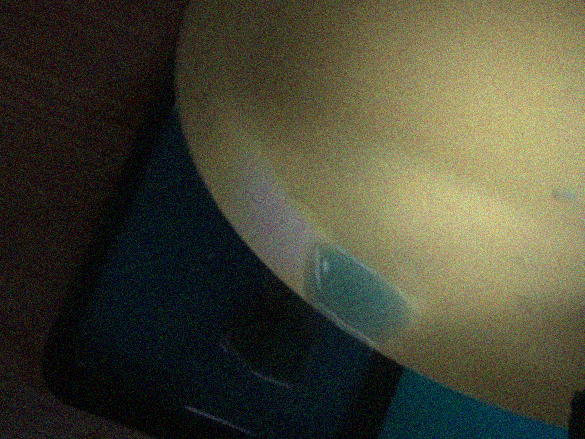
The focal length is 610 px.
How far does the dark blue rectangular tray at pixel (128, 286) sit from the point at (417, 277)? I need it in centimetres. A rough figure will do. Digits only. 21
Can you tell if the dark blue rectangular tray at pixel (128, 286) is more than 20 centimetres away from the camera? yes
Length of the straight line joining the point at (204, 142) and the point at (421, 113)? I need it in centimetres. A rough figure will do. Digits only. 6
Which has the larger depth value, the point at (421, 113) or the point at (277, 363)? point at (277, 363)
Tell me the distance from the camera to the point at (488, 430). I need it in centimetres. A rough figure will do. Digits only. 39
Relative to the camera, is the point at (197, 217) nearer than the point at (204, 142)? no
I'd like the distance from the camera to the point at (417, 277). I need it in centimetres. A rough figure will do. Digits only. 19
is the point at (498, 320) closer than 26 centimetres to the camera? yes
